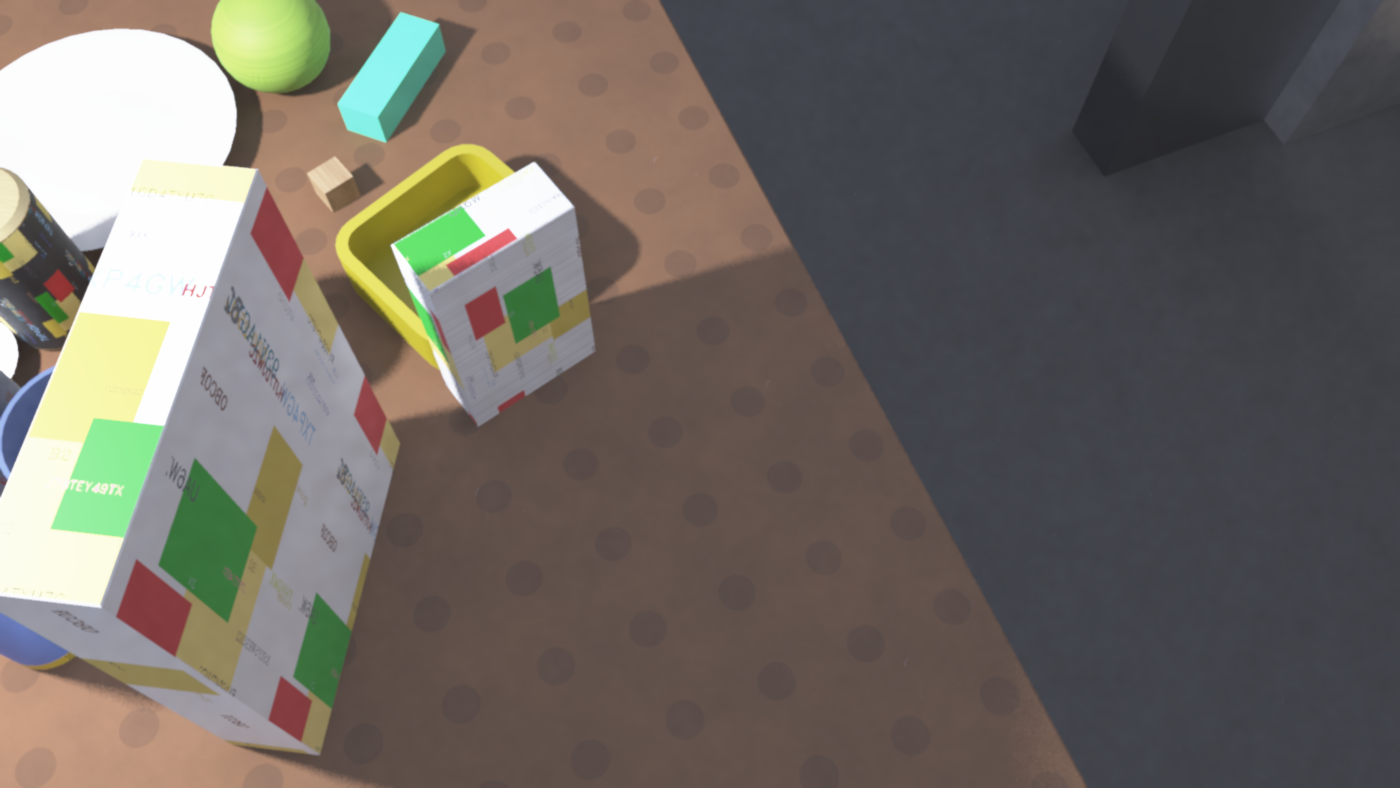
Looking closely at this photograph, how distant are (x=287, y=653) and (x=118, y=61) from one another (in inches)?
21.03

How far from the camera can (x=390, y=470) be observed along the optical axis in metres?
0.763

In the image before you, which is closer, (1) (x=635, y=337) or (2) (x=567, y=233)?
(2) (x=567, y=233)

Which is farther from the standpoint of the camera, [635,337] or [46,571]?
[635,337]

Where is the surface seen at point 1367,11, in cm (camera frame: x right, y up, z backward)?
(93.1, 53.4, -166.9)

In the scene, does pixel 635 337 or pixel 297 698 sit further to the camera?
pixel 635 337

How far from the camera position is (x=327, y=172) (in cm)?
84.9

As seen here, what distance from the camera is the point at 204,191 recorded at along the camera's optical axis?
51.7 centimetres

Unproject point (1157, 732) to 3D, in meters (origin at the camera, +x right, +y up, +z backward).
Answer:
(0.571, -0.423, -1.493)

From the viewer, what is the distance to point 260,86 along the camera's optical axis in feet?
2.879

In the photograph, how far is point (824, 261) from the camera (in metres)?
1.810

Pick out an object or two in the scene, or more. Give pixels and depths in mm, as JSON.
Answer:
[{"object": "box", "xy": [501, 291], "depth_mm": 680}]

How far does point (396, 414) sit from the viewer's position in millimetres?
788

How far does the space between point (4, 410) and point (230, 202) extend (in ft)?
0.888

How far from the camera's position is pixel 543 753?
689 millimetres

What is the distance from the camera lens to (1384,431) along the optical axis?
5.530ft

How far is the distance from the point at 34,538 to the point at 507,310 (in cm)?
30.6

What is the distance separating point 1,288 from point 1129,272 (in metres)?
1.522
